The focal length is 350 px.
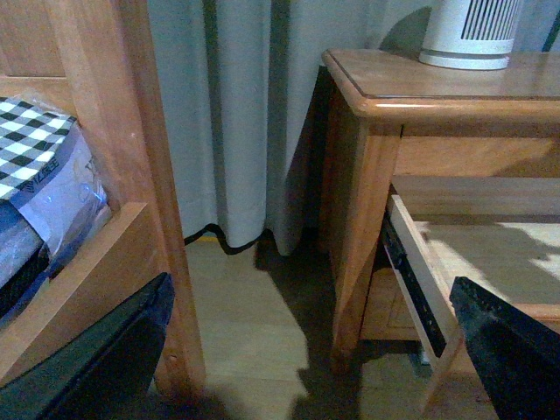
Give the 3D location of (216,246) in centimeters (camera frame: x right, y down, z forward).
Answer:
(-17.2, 8.6, 95.5)

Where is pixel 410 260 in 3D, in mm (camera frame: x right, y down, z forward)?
(132, 46, 351)

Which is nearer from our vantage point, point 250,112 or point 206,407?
point 206,407

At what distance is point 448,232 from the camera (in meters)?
0.390

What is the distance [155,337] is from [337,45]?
26.95 inches

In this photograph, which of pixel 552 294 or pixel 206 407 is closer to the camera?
pixel 552 294

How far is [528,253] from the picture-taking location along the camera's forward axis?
37.8cm

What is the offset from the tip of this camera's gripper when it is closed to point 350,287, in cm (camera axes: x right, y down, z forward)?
(9.0, 8.0, 38.7)

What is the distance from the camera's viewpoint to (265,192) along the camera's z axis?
851 millimetres

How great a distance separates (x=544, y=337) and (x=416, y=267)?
0.277m

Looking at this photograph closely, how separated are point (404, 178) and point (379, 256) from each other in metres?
0.118

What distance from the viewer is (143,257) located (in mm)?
354

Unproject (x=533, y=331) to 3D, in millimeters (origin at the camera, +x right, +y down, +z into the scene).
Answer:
(56, 25, 76)

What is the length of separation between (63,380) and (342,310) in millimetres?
478

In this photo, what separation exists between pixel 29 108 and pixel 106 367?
0.329 metres

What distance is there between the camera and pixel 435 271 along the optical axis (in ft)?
1.007

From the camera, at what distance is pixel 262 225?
0.891 metres

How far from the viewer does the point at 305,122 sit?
2.330ft

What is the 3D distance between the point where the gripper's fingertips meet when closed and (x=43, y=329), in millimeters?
189

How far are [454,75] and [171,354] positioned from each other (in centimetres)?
53.0

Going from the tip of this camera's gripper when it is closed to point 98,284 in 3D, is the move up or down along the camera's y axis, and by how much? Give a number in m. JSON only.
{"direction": "down", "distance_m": 0.032}

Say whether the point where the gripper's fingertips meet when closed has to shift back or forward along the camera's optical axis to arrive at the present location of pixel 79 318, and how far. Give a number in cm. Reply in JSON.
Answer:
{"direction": "forward", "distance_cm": 13.8}

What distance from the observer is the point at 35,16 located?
0.952 feet

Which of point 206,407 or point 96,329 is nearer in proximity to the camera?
point 96,329

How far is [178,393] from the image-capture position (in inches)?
19.98

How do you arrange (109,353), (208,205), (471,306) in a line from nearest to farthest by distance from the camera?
(109,353) < (471,306) < (208,205)

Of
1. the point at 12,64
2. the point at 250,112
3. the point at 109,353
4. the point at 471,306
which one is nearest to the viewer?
the point at 109,353
